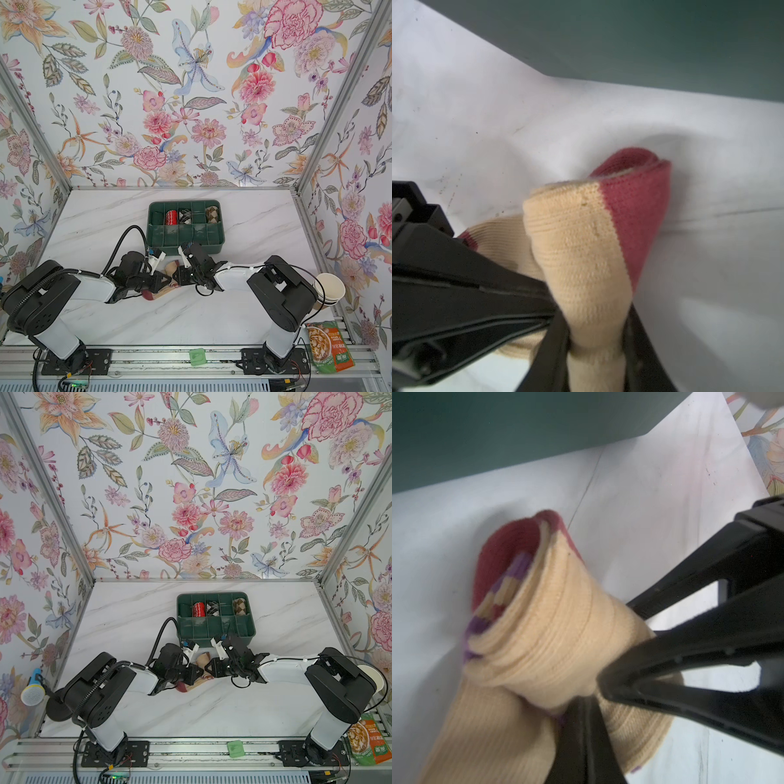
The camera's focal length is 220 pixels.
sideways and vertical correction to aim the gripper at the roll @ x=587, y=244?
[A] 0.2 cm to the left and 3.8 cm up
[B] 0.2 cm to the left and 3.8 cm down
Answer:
[A] 0.2 cm to the left and 3.8 cm up
